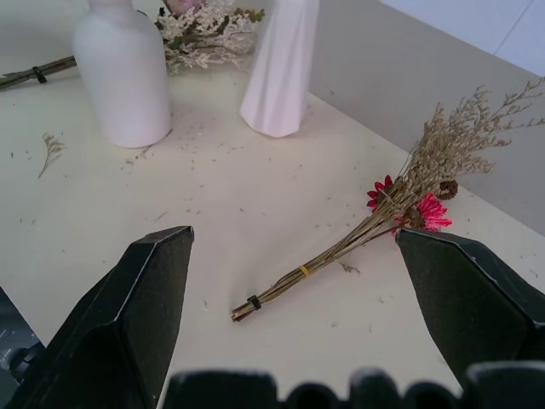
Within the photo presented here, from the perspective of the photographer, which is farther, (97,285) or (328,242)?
(328,242)

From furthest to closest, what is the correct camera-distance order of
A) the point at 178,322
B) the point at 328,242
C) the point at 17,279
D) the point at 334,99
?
the point at 334,99 → the point at 328,242 → the point at 17,279 → the point at 178,322

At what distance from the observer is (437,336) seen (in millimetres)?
83

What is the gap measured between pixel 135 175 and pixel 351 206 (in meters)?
0.220

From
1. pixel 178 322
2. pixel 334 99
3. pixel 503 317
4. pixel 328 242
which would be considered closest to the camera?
pixel 503 317

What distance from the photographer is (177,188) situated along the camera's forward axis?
1.086 feet

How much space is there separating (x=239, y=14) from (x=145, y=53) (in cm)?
21.6

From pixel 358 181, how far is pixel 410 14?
50.9 centimetres

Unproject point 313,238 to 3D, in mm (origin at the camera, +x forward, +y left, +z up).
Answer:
(320, -43, -32)

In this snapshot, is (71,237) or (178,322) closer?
(178,322)

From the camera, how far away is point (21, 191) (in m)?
0.300

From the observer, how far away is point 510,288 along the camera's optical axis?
0.211 ft

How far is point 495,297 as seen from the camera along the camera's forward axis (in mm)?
65

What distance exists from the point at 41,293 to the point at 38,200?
0.091 m

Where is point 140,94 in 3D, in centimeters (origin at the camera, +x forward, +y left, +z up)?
(30.9, 11.8, 10.1)

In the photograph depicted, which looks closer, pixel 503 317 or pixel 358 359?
pixel 503 317

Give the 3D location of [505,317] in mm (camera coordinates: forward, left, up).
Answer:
(62, -44, -21)

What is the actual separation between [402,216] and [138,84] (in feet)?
0.883

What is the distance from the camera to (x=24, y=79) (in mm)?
378

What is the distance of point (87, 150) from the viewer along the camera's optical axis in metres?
0.342

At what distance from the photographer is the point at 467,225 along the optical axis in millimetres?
361

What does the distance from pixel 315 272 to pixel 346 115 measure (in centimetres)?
24.3

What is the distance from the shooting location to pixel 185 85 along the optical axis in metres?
0.434
